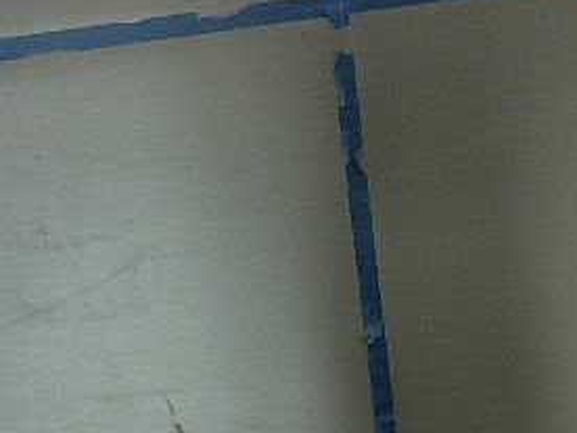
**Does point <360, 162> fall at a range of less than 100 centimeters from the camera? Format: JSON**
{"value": true}

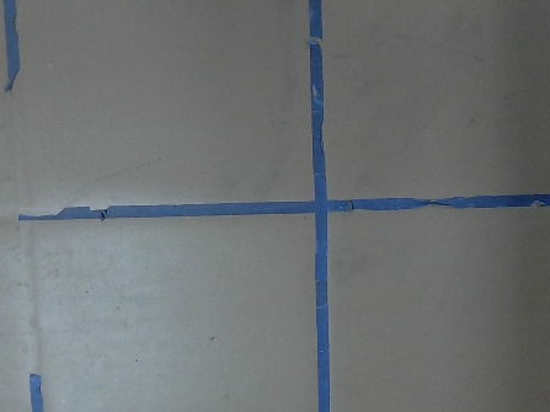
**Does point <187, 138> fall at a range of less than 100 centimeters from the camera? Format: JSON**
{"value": true}

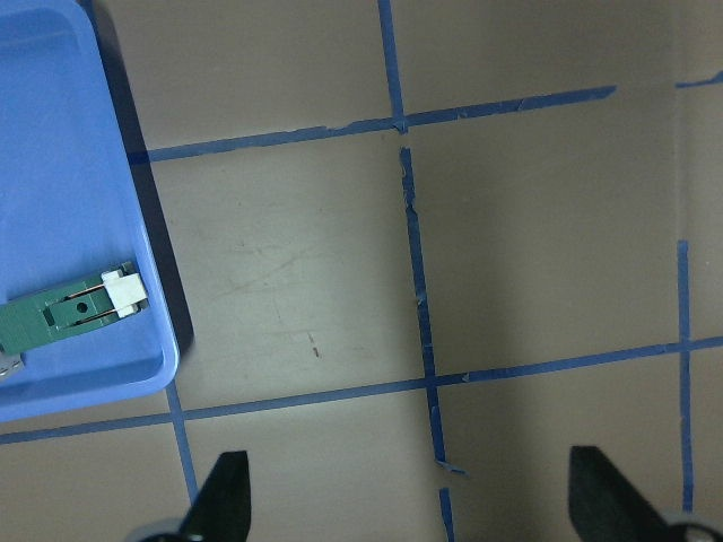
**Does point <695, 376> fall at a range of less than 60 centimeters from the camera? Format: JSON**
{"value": true}

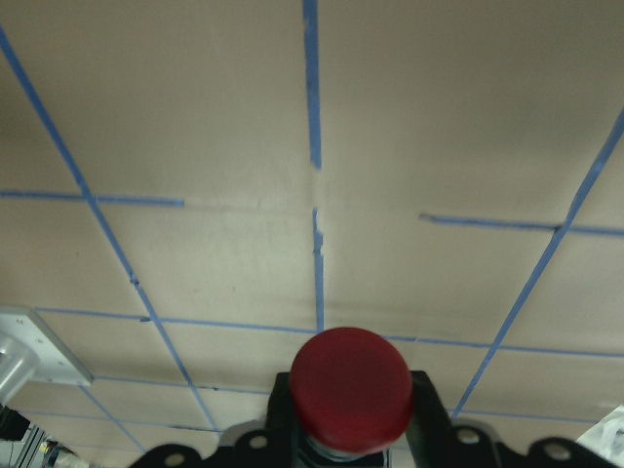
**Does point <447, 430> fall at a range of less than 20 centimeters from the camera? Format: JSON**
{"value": true}

